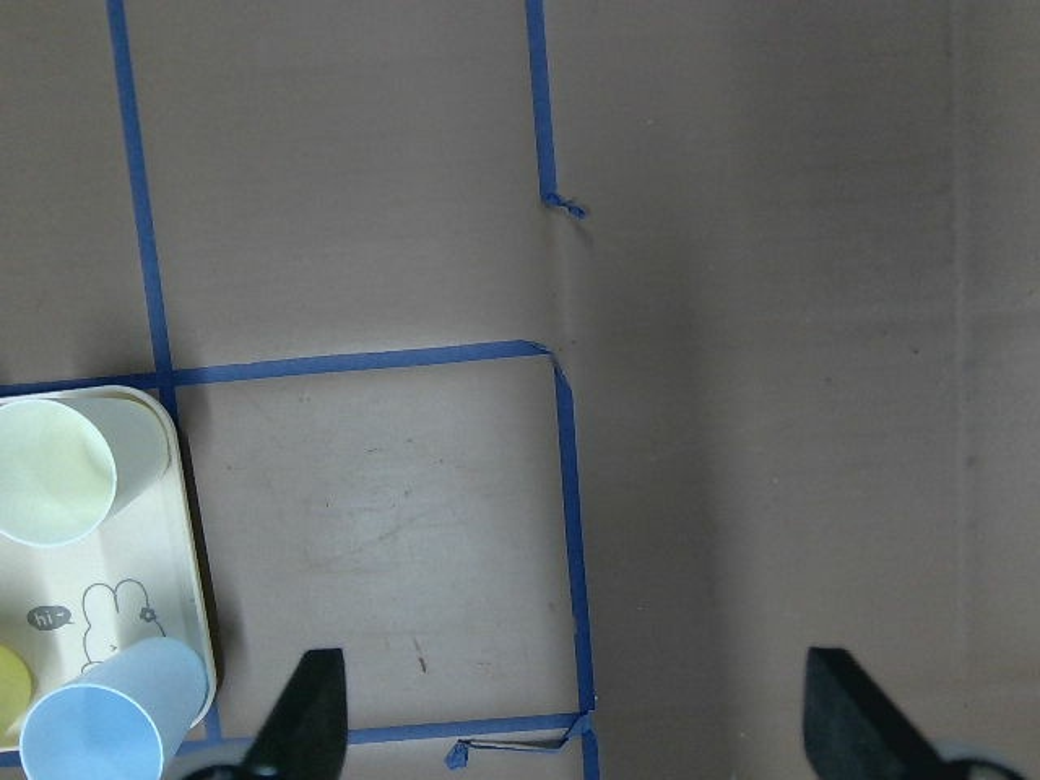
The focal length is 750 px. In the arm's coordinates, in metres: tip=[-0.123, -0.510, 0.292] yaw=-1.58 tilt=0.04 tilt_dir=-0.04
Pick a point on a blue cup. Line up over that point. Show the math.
Blue cup: at (106, 732)
Spot straight below the gripper: (548, 453)
Offset right in the image ≈ -0.269 m
Offset up in the image ≈ -0.160 m
Image right, in the arm's axes = (cos(yaw), sin(yaw)) = (cos(-1.58), sin(-1.58)) = (-0.009, -1.000)
Image up, in the arm's axes = (-sin(yaw), cos(yaw)) = (1.000, -0.009)
Move = offset right * image right + offset up * image up = -0.269 * (-0.009, -1.000) + (-0.160) * (1.000, -0.009) = (-0.158, 0.270) m
Goal = tip + move = (-0.123, -0.510) + (-0.158, 0.270) = (-0.281, -0.240) m
Length of the move = sqrt((-0.158)^2 + 0.270^2) = 0.313 m
Lined up before the move (within 0.02 m)? 0.313 >= 0.02, so no
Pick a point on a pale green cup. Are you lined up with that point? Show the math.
Pale green cup: at (49, 472)
Spot straight below the gripper: (548, 453)
Offset right in the image ≈ -0.306 m
Offset up in the image ≈ -0.006 m
Image right, in the arm's axes = (cos(yaw), sin(yaw)) = (cos(-1.58), sin(-1.58)) = (-0.009, -1.000)
Image up, in the arm's axes = (-sin(yaw), cos(yaw)) = (1.000, -0.009)
Move = offset right * image right + offset up * image up = -0.306 * (-0.009, -1.000) + (-0.006) * (1.000, -0.009) = (-0.003, 0.306) m
Goal = tip + move = (-0.123, -0.510) + (-0.003, 0.306) = (-0.126, -0.204) m
Length of the move = sqrt((-0.003)^2 + 0.306^2) = 0.306 m
Lined up (within 0.02 m)? 0.306 >= 0.02, so no
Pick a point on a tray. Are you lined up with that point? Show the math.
Tray: at (179, 537)
Spot straight below the gripper: (548, 453)
Offset right in the image ≈ -0.231 m
Offset up in the image ≈ -0.048 m
Image right, in the arm's axes = (cos(yaw), sin(yaw)) = (cos(-1.58), sin(-1.58)) = (-0.009, -1.000)
Image up, in the arm's axes = (-sin(yaw), cos(yaw)) = (1.000, -0.009)
Move = offset right * image right + offset up * image up = -0.231 * (-0.009, -1.000) + (-0.048) * (1.000, -0.009) = (-0.046, 0.231) m
Goal = tip + move = (-0.123, -0.510) + (-0.046, 0.231) = (-0.169, -0.279) m
Length of the move = sqrt((-0.046)^2 + 0.231^2) = 0.236 m
Lined up (within 0.02 m)? 0.236 >= 0.02, so no
